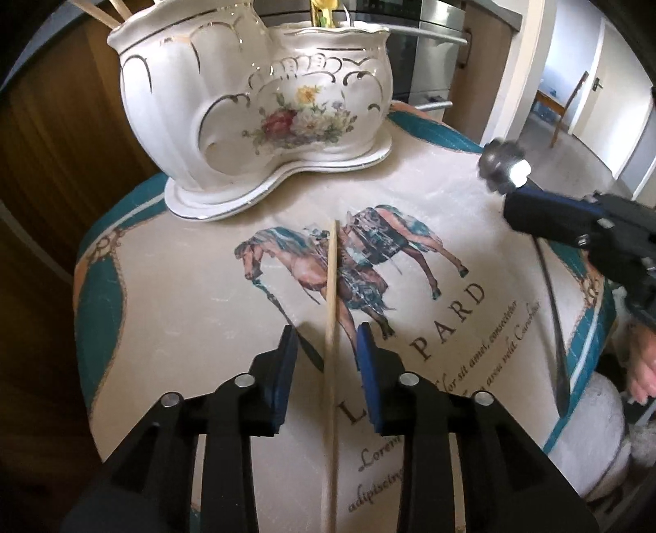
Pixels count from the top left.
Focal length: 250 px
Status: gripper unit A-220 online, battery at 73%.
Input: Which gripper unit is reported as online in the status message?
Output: A-220
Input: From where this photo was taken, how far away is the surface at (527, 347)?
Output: Depth: 11.7 cm.
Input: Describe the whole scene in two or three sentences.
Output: A black two-jawed gripper reaches over a round surface covered with a cream cloth that has a teal border, printed horses and lettering. A thin wooden stick lies between the jaws, and a white ceramic holder decorated with flowers stands behind it. Another black mechanical device reaches in from the right, with an oven and a doorway in the background.
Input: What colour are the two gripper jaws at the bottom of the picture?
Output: Black
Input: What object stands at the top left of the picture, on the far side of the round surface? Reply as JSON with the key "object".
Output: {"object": "white ceramic holder with a floral design"}
